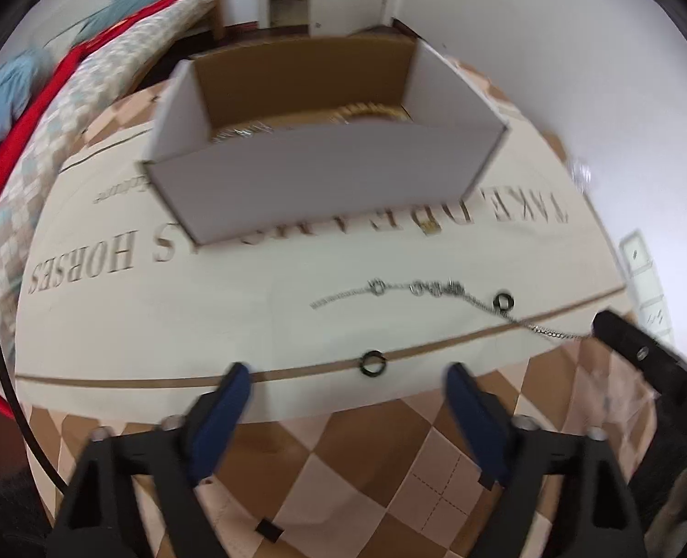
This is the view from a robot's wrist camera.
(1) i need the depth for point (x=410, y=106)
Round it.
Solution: 8 inches
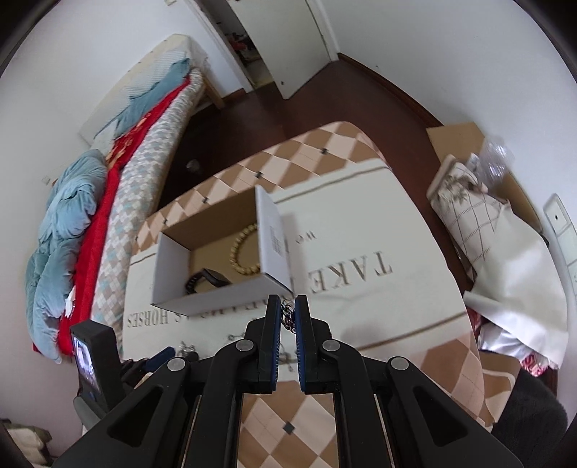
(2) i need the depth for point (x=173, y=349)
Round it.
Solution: 10 inches
